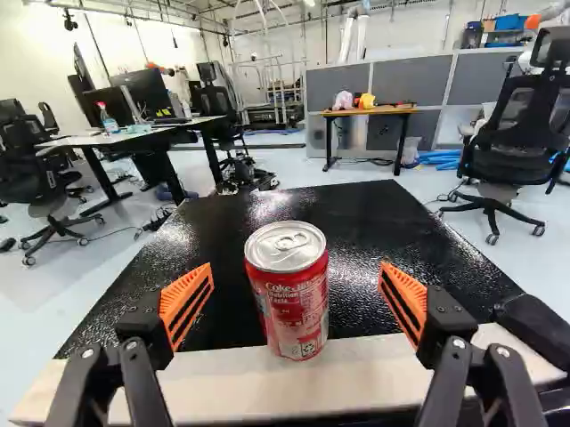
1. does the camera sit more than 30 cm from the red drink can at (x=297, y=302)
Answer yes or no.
No.
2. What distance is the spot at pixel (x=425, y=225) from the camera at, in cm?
32.0 cm.
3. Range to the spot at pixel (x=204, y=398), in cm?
15.8 cm.
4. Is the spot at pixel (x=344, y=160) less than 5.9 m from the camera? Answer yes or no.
Yes.
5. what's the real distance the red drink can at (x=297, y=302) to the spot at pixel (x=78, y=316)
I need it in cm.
172.0 cm.
